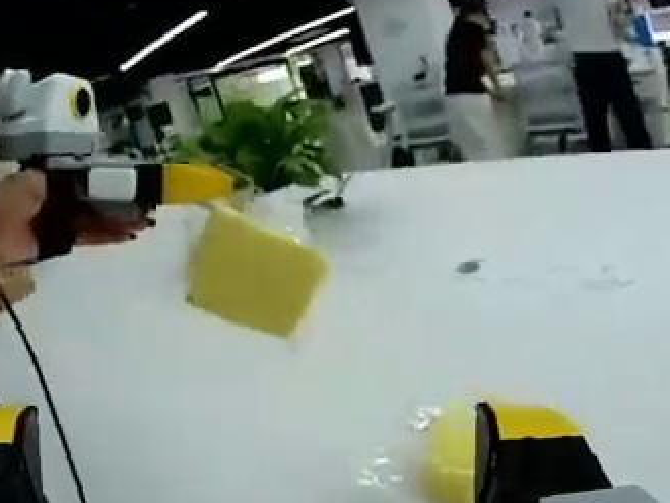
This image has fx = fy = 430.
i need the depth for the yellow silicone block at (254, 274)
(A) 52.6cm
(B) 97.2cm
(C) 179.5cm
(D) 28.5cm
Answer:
(D) 28.5cm
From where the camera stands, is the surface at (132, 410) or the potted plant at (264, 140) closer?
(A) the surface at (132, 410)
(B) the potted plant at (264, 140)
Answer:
(A) the surface at (132, 410)
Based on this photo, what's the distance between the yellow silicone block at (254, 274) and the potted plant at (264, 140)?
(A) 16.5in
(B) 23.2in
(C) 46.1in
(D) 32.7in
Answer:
(B) 23.2in
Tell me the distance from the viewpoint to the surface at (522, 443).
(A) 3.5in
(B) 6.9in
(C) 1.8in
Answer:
(A) 3.5in
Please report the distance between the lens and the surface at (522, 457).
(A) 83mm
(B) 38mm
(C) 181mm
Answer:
(A) 83mm
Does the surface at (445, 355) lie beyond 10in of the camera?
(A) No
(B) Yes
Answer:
(B) Yes
